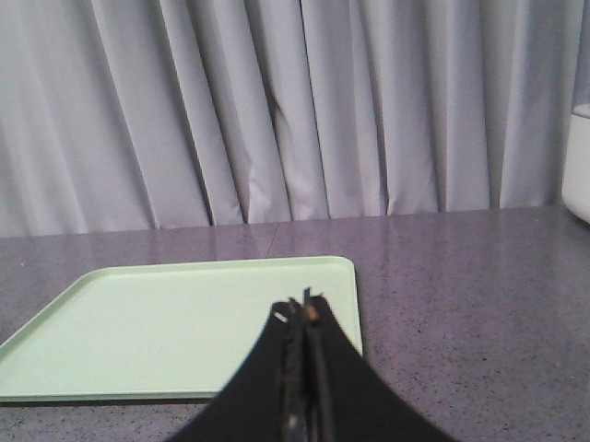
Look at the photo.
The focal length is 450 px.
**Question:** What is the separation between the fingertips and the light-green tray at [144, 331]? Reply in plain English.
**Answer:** The gap between the jaw tips and the light-green tray is about 43.2 cm.

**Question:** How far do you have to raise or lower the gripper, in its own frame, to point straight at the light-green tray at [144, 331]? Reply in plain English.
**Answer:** The TCP, moving up or down in the gripper frame to center on the light-green tray at [144, 331], needs to go 23.1 cm down.

